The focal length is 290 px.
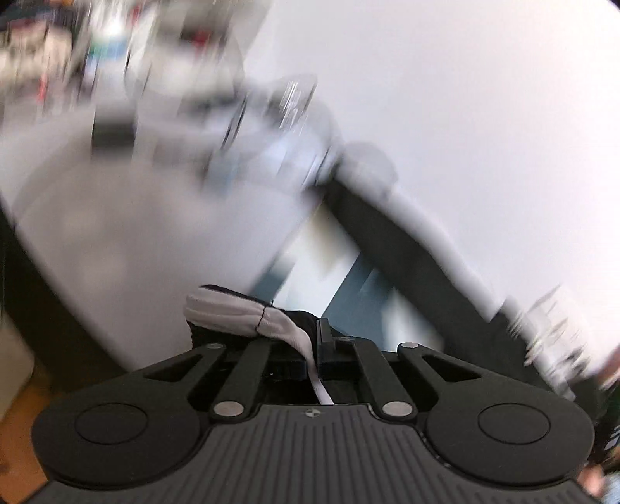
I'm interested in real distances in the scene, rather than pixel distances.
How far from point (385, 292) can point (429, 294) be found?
0.291 feet

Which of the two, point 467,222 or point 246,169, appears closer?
point 246,169

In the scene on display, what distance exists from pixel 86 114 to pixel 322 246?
1.232 feet

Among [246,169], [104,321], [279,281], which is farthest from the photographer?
[246,169]

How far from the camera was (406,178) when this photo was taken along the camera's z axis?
0.55 meters

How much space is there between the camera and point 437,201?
551mm

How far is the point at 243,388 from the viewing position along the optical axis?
0.07m

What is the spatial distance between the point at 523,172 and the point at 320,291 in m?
0.48

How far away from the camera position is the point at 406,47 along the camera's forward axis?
0.40m

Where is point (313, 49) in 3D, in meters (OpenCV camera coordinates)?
(0.002, -0.412, 0.464)

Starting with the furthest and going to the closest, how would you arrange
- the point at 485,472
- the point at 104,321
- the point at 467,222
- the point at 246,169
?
the point at 467,222
the point at 246,169
the point at 104,321
the point at 485,472

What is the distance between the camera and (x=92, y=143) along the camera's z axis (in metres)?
0.24

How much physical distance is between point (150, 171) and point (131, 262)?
12.2 centimetres

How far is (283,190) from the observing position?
39.3cm

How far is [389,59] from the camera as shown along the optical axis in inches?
16.98

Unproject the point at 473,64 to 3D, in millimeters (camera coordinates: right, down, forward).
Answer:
(289, -346, 372)

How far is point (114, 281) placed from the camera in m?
0.20

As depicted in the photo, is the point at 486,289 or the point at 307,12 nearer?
the point at 307,12

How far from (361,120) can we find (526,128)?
1.099 feet

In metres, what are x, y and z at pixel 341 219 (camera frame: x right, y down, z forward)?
(0.041, -0.055, 0.410)

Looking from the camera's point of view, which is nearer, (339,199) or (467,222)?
(339,199)

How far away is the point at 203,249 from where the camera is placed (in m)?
0.27

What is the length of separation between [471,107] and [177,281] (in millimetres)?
545
